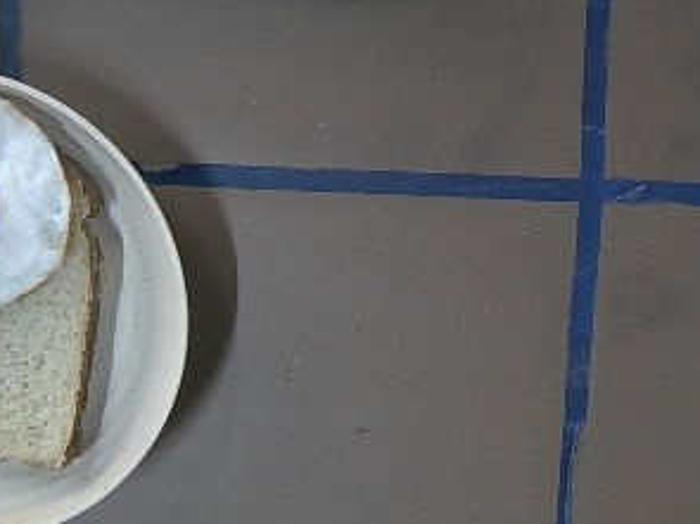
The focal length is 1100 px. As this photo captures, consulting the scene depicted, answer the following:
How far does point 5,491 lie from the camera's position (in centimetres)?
50.0

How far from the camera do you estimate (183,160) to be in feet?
1.56

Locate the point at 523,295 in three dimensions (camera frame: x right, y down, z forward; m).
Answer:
(0.074, 0.014, 0.467)

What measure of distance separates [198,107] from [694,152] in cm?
20.9

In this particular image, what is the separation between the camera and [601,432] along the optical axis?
0.47 m

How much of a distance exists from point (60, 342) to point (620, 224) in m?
0.24

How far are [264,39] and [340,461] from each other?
0.606 feet

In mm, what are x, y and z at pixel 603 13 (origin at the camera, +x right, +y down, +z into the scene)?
(104, -102, 444)

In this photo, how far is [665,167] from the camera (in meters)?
0.45

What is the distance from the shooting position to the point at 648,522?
47.6 centimetres

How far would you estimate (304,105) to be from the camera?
1.529ft

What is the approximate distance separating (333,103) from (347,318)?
92 millimetres

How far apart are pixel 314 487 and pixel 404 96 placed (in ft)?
0.58

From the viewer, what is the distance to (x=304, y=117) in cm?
46.7

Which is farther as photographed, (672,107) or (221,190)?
(221,190)

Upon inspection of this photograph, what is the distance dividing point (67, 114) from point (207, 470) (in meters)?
0.17

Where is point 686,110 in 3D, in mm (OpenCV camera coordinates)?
(139, -63, 446)

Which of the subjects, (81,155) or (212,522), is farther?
(212,522)

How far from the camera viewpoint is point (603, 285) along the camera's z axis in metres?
0.46

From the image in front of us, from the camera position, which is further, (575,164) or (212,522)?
(212,522)

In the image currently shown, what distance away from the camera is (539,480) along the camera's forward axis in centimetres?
47.9
